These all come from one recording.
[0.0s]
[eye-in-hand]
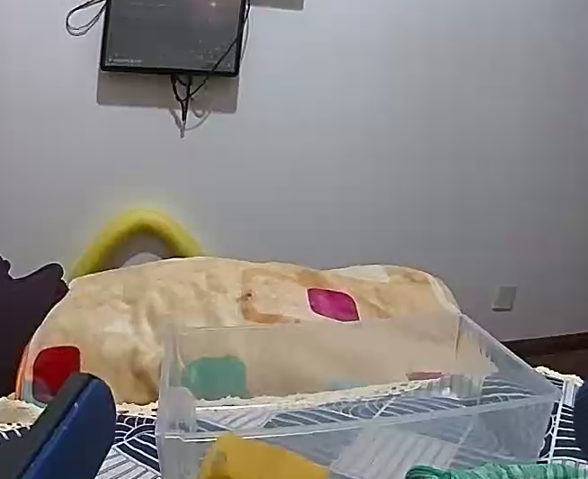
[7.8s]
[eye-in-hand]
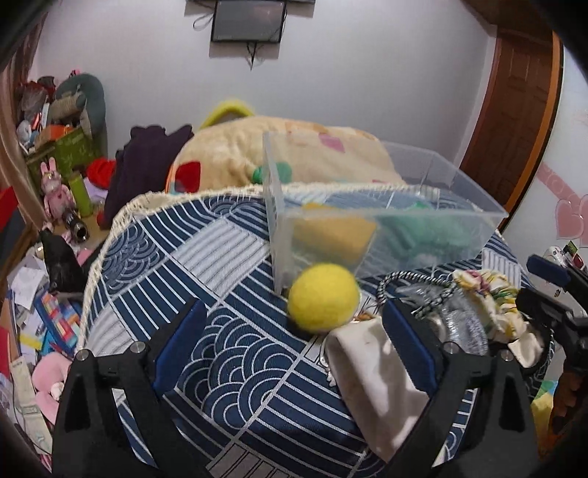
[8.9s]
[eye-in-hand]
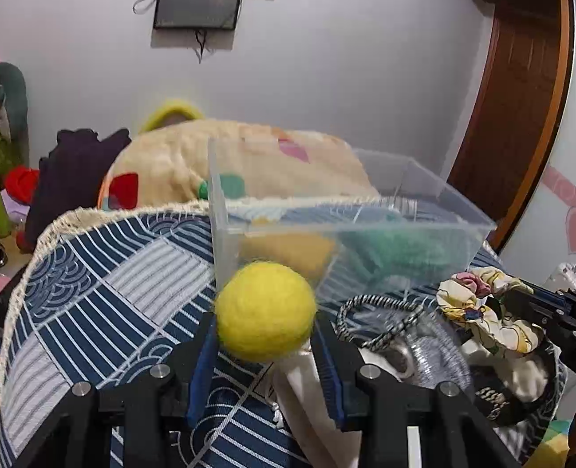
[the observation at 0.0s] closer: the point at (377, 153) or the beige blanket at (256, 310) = beige blanket at (256, 310)
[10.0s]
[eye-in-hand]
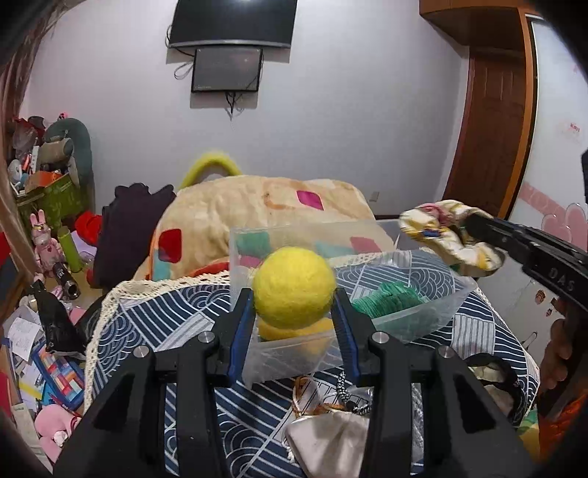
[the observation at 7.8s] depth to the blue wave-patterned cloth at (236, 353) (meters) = 0.13
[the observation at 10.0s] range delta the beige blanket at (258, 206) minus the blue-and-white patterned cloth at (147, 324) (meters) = 0.42
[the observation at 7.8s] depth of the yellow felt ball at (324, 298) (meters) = 0.13
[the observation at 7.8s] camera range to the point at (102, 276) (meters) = 0.16
